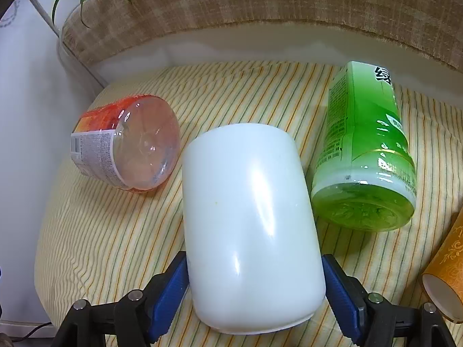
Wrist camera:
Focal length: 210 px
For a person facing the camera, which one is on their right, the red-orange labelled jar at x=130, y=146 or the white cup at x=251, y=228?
the red-orange labelled jar
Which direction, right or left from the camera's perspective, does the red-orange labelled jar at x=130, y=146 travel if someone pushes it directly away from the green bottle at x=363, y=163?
left
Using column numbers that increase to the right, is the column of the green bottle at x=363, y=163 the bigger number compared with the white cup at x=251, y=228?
yes
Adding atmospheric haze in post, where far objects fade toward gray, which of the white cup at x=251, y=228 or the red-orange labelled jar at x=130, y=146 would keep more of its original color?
the white cup
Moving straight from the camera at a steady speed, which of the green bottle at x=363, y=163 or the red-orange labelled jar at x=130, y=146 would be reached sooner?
the green bottle
